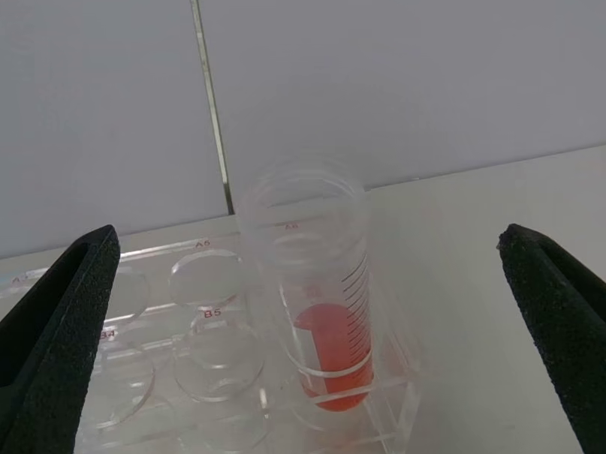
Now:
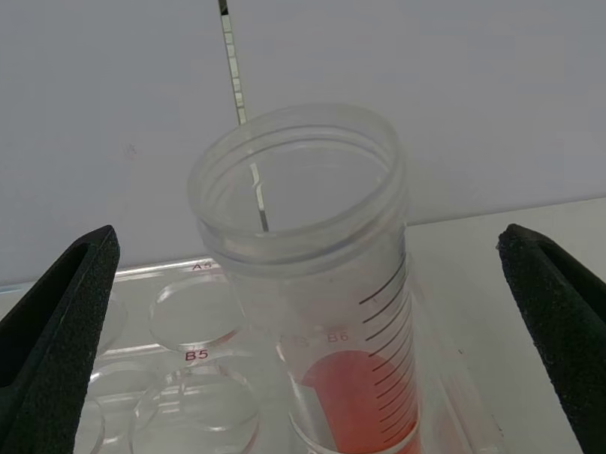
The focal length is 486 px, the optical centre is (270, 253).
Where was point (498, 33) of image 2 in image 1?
[427, 28]
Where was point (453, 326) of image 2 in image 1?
[392, 274]
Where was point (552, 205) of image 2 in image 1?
[471, 167]
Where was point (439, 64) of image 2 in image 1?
[378, 55]
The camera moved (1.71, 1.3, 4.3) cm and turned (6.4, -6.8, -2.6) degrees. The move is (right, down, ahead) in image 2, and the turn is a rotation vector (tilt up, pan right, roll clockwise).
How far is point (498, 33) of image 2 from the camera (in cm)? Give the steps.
In image 1: (427, 28)
Lens distortion: small
Without the rotation = (427, 28) rotated by (-6.4, 6.8, 2.6) degrees = (494, 91)
Shift in y = 91 - 33 = 58 px
Pixels from centre = 91 - 253 = -162 px
Depth = (focal length * move down - pixels from centre * move ahead) / shift = (486 * 1.3 - (-162) * 4.3) / 58 = (631.8 - (-696.6)) / 58 = 1328.4 / 58 = 22.9 cm
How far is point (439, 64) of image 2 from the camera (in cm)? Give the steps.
In image 1: (378, 55)
Lens distortion: small
Without the rotation = (378, 55) rotated by (-6.4, 6.8, 2.6) degrees = (443, 116)
Shift in y = 116 - 64 = 52 px
Pixels from centre = 116 - 253 = -137 px
Depth = (focal length * move down - pixels from centre * move ahead) / shift = (486 * 1.3 - (-137) * 4.3) / 52 = (631.8 - (-589.1)) / 52 = 1220.9 / 52 = 23.5 cm
